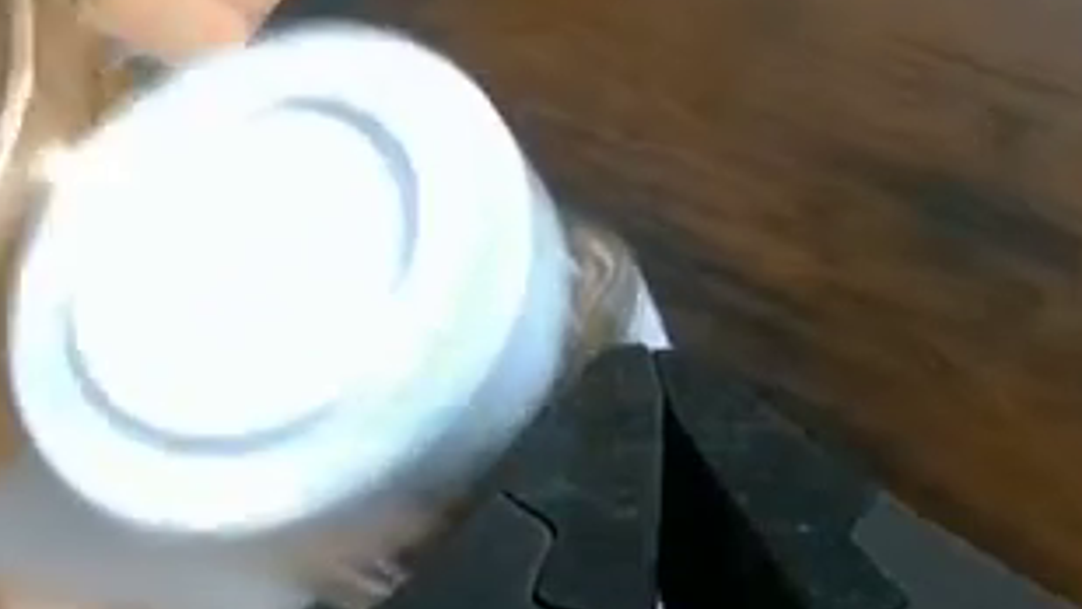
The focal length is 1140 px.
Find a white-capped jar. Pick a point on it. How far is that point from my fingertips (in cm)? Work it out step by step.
Where the fingertips would meet: pixel (654, 395), depth ≈ 10.9 cm
White-capped jar: pixel (320, 299), depth ≈ 9.1 cm
Ahead = object depth - fingertip depth = 9.1 - 10.9 = -1.8 cm
Right of the fingertips ≈ -2.8 cm
Down from the fingertips ≈ -1.1 cm
Straight-line distance = √(ahead² + right² + down²) = √((-1.8)² + (-2.8)² + (-1.1)²) = 3.5 cm
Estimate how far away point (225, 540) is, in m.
0.088
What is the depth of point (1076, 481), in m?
0.168
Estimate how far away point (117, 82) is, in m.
0.113
